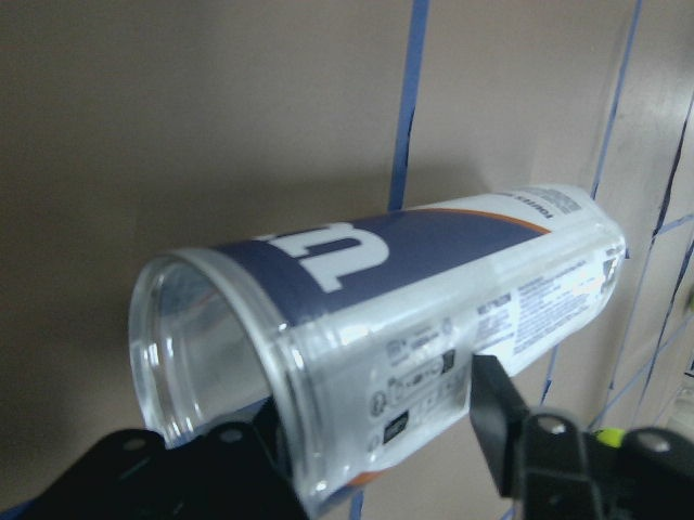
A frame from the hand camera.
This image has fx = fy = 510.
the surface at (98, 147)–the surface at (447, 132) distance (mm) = 150
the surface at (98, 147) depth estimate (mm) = 125
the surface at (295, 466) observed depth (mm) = 89
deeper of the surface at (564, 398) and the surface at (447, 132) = surface at (564, 398)
